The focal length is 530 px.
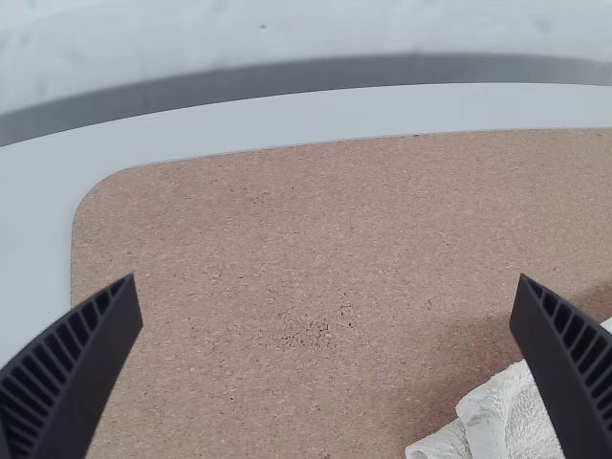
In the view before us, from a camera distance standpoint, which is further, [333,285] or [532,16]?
[532,16]

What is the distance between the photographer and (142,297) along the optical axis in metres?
0.262

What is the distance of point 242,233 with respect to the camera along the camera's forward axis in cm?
28.7

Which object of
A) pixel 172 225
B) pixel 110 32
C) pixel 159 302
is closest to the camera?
pixel 159 302

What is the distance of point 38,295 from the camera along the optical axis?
0.840 feet

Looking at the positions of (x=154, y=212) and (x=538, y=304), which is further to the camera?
(x=154, y=212)

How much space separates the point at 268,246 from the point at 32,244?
0.146 metres

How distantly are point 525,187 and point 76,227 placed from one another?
0.929 feet

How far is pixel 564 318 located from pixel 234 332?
7.20 inches

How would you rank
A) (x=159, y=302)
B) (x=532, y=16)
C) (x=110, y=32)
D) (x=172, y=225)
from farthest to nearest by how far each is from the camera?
(x=532, y=16) > (x=110, y=32) > (x=172, y=225) > (x=159, y=302)

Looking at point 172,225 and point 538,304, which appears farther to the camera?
point 172,225

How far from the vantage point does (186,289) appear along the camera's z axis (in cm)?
26.8

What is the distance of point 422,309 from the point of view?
0.902ft

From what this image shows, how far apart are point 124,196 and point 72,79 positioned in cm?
40.1

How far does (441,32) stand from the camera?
65.5 centimetres

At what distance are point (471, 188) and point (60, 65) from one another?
0.524 meters

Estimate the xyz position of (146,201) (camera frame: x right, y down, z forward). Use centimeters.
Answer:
(-10.7, -2.2, 29.2)

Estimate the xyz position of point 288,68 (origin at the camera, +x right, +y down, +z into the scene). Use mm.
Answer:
(-54, -223, 660)

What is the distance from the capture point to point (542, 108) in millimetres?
370

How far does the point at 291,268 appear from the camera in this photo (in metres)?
0.279

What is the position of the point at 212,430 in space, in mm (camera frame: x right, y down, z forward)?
(-56, 92, 232)

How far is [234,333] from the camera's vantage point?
258mm

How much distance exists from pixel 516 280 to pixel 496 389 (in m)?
0.074
